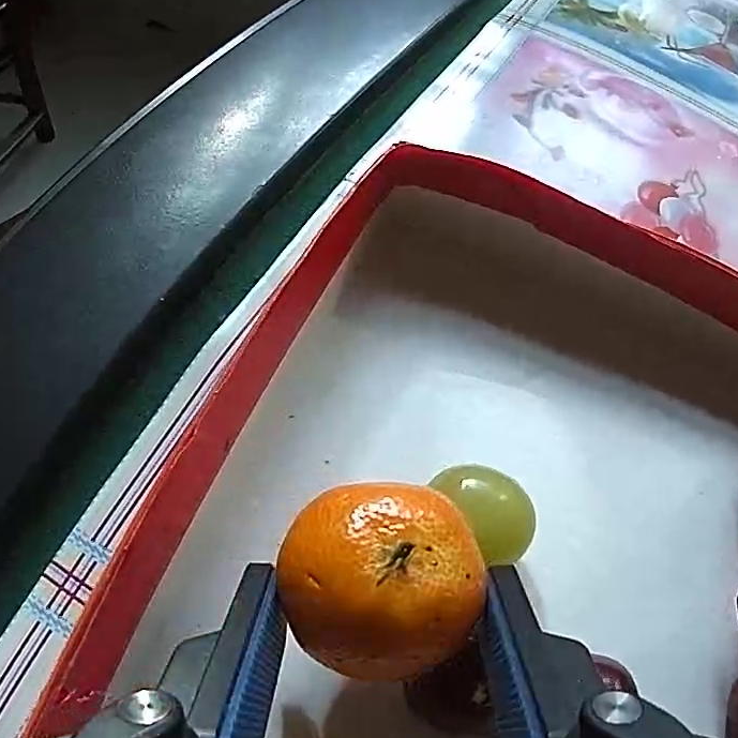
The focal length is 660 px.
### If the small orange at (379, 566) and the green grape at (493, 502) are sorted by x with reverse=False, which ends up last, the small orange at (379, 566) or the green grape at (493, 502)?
the green grape

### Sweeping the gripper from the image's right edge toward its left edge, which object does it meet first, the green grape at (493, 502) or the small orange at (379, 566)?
the green grape

